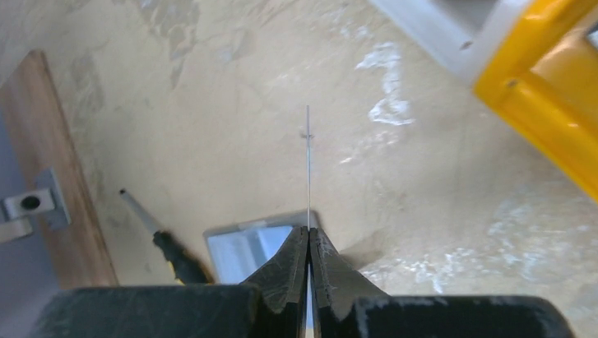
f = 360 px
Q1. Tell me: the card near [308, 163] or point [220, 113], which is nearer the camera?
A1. card near [308, 163]

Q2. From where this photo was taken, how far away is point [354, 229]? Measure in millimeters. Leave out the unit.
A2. 292

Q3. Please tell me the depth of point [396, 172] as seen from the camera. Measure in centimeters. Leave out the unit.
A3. 26.0

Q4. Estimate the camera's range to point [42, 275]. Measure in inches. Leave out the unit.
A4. 28.4

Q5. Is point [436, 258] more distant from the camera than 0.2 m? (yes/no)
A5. yes

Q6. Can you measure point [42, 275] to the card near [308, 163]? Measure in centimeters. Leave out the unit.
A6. 70.0

